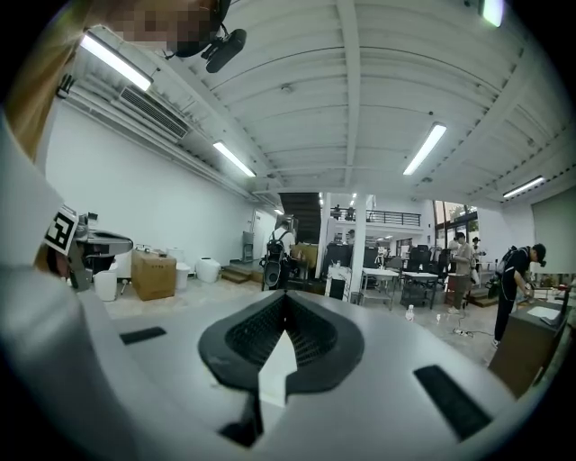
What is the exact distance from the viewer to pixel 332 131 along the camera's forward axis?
5.469ft

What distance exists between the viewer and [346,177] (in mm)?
2590

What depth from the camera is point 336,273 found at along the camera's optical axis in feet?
7.905

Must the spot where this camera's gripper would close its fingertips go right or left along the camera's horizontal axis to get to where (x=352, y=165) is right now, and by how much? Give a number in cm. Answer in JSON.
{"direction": "right", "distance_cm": 113.4}

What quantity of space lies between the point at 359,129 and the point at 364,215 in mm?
1845

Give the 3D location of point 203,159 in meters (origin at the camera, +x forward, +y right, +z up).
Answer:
(2.551, -1.892, 1.514)

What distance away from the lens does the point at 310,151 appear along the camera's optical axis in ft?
7.207

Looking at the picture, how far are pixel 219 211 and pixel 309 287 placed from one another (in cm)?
298.7

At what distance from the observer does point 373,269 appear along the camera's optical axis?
8.473ft

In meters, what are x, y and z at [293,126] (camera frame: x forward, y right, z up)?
(1.705, 0.071, 1.471)

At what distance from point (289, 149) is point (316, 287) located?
9.407 feet

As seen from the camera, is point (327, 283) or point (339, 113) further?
point (327, 283)

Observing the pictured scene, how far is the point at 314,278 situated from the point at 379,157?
286.0 centimetres

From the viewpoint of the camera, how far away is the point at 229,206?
371.3 centimetres

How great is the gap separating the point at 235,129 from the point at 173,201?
1883mm

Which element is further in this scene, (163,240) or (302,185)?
(302,185)

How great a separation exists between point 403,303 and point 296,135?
404.4 centimetres

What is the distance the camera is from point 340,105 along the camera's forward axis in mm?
1246

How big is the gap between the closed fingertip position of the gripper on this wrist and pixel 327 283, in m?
2.641

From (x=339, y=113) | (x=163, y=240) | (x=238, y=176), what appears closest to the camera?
(x=339, y=113)

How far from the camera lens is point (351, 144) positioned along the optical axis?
171.2 cm

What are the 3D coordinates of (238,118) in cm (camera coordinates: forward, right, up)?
(160.6, -73.1, 160.2)

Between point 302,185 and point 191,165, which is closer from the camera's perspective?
point 191,165

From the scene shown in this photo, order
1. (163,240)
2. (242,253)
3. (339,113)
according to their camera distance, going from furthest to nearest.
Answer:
(242,253) > (163,240) > (339,113)

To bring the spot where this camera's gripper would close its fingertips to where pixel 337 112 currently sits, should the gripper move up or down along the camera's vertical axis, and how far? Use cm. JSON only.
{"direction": "up", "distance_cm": 150.3}

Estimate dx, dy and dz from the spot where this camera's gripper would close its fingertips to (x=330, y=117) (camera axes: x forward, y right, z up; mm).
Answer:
(1340, 553, 1494)

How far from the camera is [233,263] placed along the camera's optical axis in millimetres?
3917
